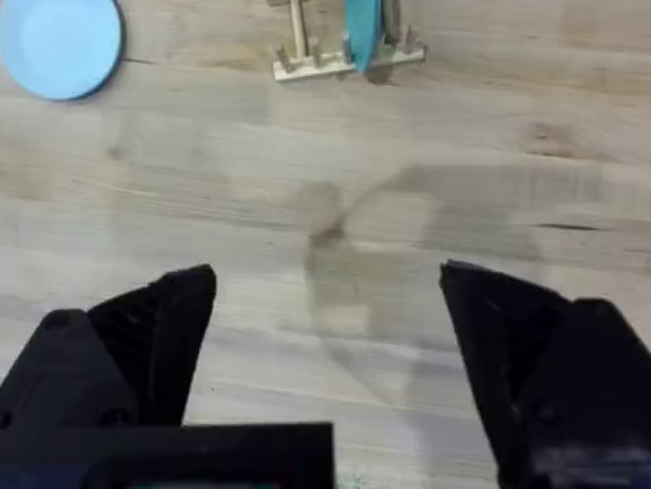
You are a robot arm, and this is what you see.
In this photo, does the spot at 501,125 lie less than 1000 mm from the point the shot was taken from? Yes
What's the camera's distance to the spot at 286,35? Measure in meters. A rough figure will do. Maybe 0.43 m.
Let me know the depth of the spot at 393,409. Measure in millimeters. Somewhere near 449 mm.
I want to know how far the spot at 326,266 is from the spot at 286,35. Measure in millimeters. Around 206 mm, point to point.
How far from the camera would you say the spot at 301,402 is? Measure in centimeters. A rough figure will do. 45 cm from the camera.
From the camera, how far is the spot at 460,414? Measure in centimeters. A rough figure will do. About 44 cm from the camera.
